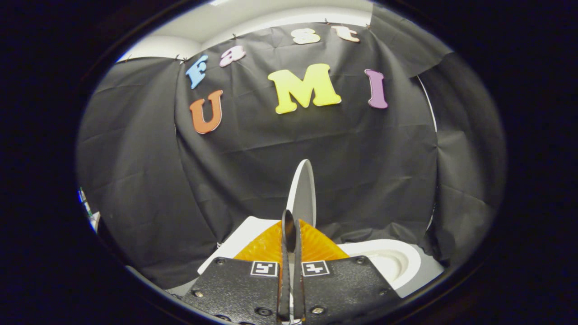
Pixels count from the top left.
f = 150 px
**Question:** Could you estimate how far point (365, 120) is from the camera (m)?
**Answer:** It's about 0.739 m away.

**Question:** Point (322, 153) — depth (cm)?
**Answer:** The camera is 84.1 cm from point (322, 153).

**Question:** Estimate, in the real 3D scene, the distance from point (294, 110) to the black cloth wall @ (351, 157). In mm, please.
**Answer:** Around 465 mm.

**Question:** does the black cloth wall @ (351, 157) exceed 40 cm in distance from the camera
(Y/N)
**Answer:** Y.

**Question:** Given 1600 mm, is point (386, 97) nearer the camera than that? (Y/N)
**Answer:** Y.

